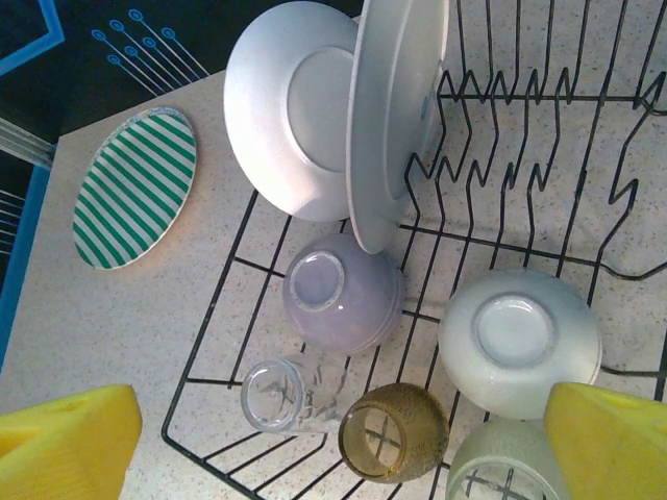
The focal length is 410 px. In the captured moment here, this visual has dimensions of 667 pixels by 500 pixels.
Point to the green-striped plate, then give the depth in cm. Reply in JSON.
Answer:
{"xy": [136, 188], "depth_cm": 61.7}

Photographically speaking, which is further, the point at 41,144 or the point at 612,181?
the point at 41,144

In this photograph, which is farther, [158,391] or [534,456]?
[158,391]

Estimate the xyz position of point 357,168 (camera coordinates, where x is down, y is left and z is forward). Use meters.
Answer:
(-0.049, -0.013, 0.232)

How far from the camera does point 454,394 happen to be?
1.157ft

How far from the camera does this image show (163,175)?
59.7 cm

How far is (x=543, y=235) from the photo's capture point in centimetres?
35.9

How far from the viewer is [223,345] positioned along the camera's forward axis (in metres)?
0.47

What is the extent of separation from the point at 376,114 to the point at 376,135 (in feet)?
0.04

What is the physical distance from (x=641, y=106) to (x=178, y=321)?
0.54 metres

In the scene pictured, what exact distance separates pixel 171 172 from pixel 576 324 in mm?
538

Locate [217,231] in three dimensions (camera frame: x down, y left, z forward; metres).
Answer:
(-0.029, 0.153, 0.529)

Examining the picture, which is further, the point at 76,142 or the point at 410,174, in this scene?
the point at 76,142

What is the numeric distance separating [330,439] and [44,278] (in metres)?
0.57

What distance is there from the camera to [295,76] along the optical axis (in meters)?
0.34

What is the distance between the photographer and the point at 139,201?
602 millimetres

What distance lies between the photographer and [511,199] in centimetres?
38.1

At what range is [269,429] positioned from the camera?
307mm
